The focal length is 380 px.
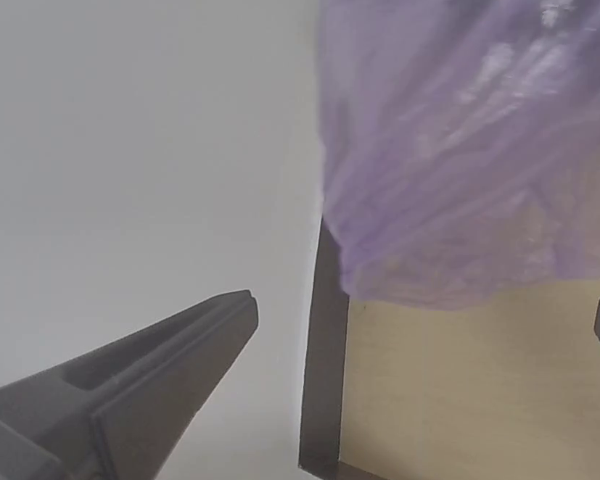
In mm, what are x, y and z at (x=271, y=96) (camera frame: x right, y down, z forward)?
(-67, -286, 747)

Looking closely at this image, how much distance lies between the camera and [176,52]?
621 mm

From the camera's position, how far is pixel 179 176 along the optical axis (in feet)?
2.027

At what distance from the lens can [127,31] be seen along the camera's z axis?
55.5 cm

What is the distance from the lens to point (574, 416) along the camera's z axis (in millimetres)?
410

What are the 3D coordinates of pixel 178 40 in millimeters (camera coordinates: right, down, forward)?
(-237, -333, 621)

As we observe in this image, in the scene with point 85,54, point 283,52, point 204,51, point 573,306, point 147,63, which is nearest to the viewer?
point 573,306

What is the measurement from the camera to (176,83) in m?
0.624

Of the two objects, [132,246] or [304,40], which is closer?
[132,246]

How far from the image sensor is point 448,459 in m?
0.556

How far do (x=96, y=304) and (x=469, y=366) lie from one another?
51.6 cm

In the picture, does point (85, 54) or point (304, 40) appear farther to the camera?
point (304, 40)

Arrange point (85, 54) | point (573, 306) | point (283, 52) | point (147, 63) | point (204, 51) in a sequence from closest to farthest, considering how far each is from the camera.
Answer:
point (573, 306)
point (85, 54)
point (147, 63)
point (204, 51)
point (283, 52)

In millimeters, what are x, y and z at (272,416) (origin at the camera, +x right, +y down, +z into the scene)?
(-59, 310, 684)

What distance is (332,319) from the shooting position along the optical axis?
0.780m

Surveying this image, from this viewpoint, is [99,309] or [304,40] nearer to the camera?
[99,309]

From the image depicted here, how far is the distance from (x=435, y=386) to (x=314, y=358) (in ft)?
0.776

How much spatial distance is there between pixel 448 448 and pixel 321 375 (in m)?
0.272

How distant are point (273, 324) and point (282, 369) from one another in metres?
0.084

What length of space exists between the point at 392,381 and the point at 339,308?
0.597ft

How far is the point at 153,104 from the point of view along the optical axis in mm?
592

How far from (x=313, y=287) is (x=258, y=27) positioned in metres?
0.546

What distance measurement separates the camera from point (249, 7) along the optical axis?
0.713 metres
